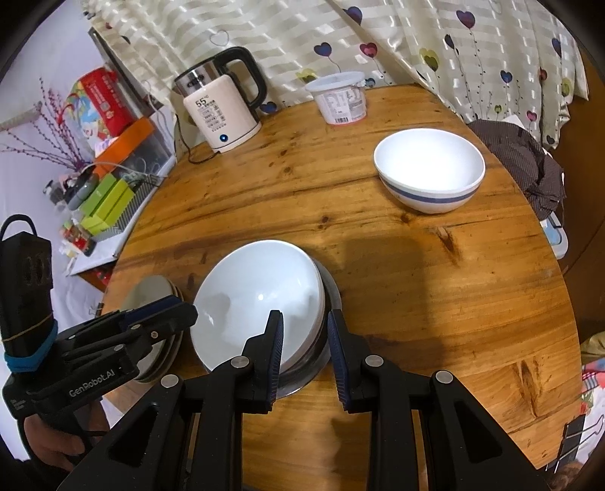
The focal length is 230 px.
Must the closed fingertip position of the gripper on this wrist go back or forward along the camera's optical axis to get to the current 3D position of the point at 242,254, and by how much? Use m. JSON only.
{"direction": "forward", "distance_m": 0.054}

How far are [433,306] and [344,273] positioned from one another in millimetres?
89

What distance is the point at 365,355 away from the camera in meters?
0.083

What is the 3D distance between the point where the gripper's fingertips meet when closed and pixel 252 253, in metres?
0.077

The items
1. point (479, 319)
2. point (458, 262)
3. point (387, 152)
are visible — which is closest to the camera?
point (479, 319)

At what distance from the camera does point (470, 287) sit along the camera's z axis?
16.2cm

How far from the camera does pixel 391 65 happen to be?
443 millimetres

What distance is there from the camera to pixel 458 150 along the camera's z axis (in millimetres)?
187

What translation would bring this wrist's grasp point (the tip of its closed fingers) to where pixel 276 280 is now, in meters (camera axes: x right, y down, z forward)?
(-0.021, -0.018, 0.049)

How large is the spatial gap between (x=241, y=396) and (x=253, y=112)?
59.9 cm

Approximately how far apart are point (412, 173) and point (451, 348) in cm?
18.1

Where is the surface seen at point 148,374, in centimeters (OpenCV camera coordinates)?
(-17.2, 13.3, 19.4)

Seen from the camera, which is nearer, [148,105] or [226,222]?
[226,222]

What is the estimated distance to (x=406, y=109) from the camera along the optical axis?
1.192 feet

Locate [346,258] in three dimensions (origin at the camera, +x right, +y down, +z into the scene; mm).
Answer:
(43, 2, 227)

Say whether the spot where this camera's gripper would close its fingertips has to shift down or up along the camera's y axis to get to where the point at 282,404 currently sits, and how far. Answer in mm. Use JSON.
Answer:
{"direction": "down", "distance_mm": 88}

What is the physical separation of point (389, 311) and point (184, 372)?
22.5cm

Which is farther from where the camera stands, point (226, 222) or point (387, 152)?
point (226, 222)

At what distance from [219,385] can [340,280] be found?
0.165 meters

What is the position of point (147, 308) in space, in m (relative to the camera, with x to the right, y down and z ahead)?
(-0.129, 0.043, 0.159)

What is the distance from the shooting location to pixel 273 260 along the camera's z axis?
7.02 inches

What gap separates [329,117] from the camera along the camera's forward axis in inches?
15.17

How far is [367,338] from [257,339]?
11.3 cm

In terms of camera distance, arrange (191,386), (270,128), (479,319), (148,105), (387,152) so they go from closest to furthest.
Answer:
(191,386)
(479,319)
(387,152)
(270,128)
(148,105)

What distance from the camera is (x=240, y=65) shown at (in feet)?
1.319

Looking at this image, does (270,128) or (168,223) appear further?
(270,128)

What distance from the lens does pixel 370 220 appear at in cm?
24.2
